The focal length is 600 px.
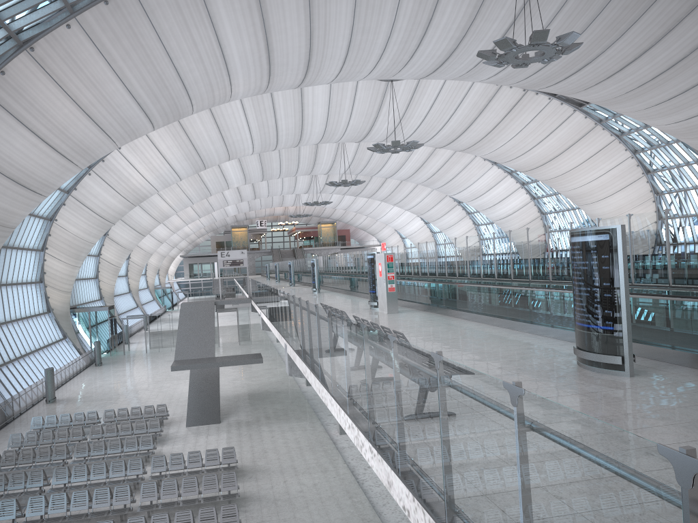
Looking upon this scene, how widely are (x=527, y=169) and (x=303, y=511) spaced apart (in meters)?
44.5

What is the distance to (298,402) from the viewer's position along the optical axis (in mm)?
29045

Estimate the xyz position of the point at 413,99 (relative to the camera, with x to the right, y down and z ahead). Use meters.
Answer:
(4.81, -12.09, 45.13)

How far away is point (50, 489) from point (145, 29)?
1700 centimetres

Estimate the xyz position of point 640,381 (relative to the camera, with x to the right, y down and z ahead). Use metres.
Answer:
(3.47, 1.42, 7.20)

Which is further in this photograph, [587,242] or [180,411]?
[180,411]

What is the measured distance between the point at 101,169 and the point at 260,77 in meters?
17.2

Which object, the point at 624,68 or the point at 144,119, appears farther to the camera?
the point at 624,68

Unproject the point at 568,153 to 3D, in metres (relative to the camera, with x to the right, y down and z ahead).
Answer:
(18.22, -8.96, 50.10)

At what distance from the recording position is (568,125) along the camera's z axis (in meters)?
47.6

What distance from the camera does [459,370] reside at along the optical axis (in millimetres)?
3175

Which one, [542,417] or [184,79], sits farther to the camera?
[184,79]

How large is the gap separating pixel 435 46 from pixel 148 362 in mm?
30252

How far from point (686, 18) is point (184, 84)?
23915 millimetres

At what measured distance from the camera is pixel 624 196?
170 feet

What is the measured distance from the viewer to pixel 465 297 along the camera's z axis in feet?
50.3

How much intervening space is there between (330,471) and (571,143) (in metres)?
38.9

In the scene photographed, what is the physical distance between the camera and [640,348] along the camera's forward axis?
343 inches

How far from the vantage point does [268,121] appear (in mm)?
44323

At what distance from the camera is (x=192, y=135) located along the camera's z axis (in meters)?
42.8

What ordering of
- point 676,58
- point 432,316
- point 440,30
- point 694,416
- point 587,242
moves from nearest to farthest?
point 694,416 < point 587,242 < point 432,316 < point 440,30 < point 676,58

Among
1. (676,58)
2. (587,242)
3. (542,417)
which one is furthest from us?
(676,58)

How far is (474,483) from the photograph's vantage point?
3073 mm
